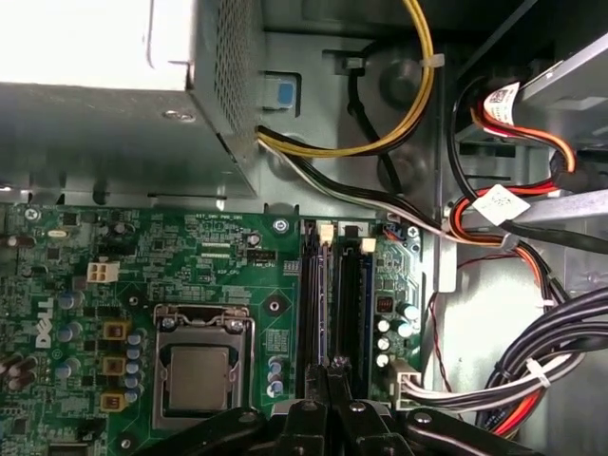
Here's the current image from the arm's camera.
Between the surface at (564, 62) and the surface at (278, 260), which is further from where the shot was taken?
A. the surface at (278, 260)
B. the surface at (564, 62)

A

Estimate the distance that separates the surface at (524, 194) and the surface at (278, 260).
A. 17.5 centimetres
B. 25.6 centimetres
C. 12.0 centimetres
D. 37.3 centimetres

C

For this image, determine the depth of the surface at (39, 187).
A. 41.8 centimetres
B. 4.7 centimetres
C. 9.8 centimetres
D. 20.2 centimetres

D

